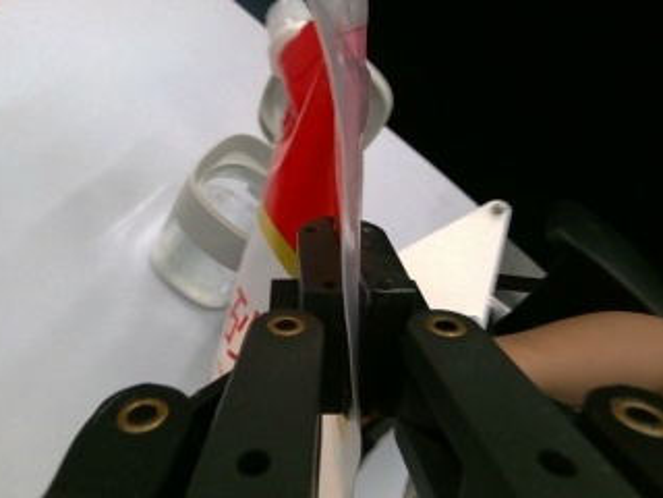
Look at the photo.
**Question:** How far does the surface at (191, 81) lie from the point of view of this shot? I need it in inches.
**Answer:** 16.9 inches

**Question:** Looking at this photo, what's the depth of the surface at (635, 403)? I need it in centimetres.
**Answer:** 6.4 centimetres

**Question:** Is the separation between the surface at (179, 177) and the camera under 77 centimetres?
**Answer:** Yes

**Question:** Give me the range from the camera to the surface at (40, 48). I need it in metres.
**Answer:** 0.353 metres

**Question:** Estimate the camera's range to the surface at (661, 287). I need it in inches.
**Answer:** 21.7 inches

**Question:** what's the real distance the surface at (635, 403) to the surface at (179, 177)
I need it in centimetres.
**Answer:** 36.0 centimetres

